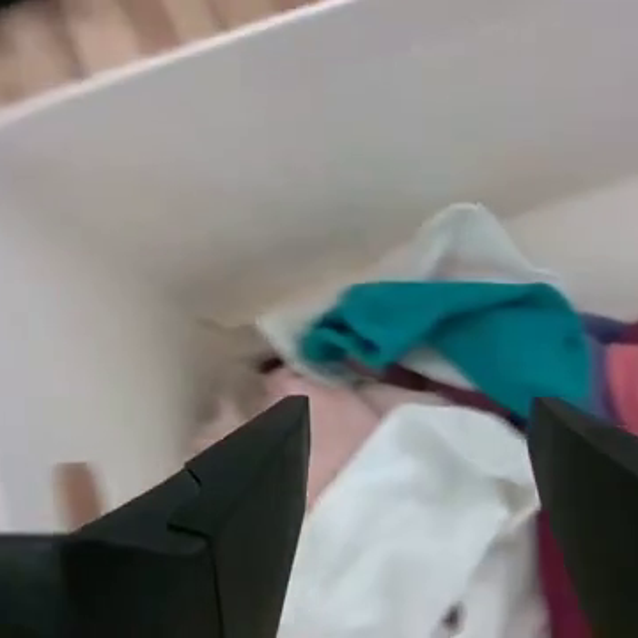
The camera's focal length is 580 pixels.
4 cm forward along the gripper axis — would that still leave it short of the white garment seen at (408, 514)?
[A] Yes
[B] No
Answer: A
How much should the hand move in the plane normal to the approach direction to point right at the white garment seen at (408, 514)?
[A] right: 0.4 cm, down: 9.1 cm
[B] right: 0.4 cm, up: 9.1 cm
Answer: A
